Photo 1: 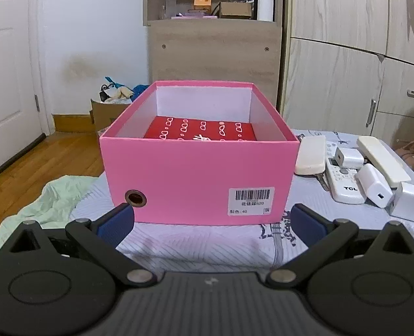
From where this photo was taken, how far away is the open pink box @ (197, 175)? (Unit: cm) 25.3
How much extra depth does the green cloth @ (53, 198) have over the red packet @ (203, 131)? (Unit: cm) 28.0
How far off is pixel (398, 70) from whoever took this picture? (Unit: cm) 65.8
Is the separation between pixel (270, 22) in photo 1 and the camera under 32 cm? No
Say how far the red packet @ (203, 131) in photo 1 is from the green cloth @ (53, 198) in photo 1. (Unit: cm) 64.1
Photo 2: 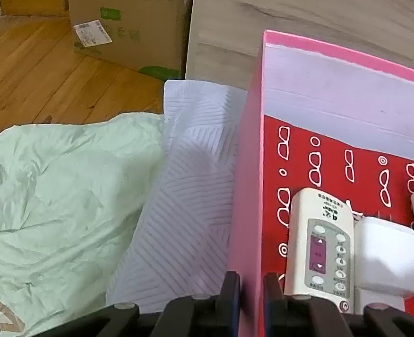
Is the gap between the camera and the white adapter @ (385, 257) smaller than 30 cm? Yes
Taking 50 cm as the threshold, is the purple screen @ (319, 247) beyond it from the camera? No
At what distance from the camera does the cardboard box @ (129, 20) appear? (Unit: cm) 79.4
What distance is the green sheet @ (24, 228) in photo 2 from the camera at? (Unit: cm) 59.4
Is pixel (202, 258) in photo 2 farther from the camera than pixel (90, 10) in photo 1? No
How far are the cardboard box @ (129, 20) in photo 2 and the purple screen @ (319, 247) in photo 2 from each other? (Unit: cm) 74.8
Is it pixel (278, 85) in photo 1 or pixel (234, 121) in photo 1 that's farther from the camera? pixel (278, 85) in photo 1
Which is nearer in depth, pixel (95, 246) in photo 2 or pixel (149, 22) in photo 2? pixel (95, 246) in photo 2
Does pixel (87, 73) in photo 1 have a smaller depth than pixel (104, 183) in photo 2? No
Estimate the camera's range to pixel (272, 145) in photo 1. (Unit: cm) 23.4
